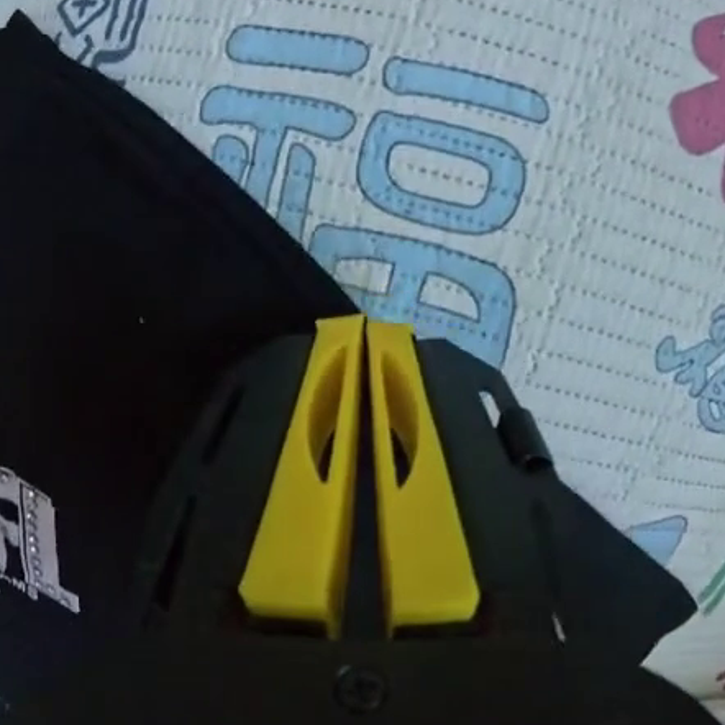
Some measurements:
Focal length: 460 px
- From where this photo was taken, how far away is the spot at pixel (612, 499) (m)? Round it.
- about 0.19 metres
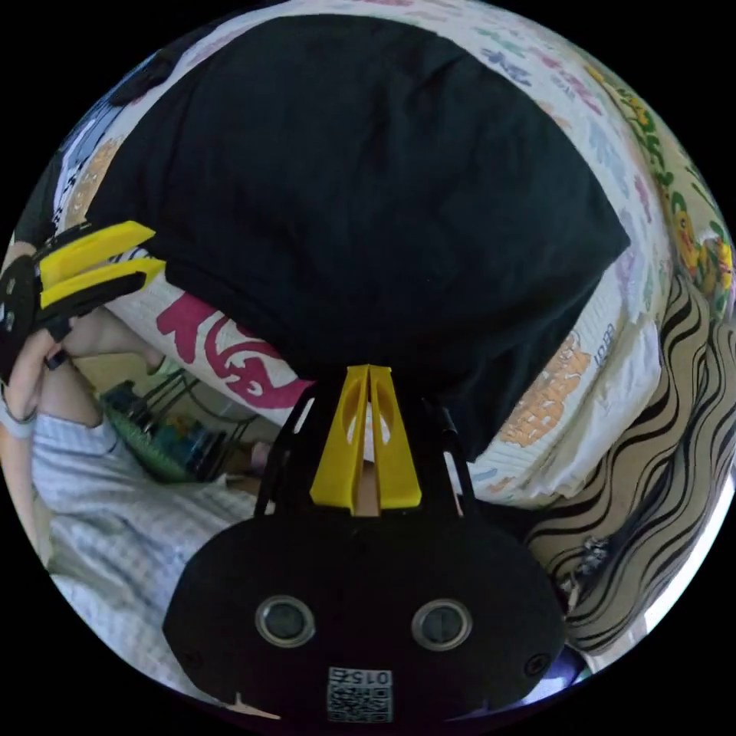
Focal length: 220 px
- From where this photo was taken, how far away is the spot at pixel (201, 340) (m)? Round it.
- about 0.17 metres
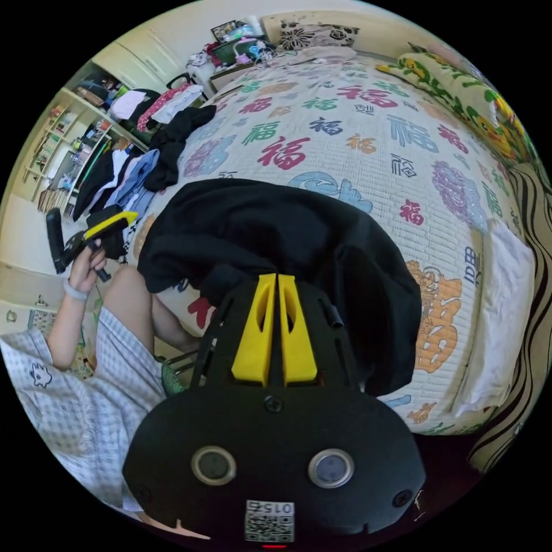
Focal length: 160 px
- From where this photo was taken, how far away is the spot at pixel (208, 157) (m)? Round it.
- about 0.37 metres
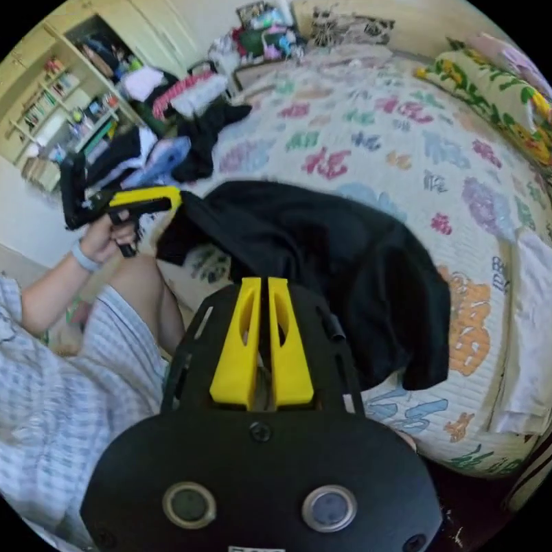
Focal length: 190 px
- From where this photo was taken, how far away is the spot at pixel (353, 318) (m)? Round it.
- about 0.25 metres
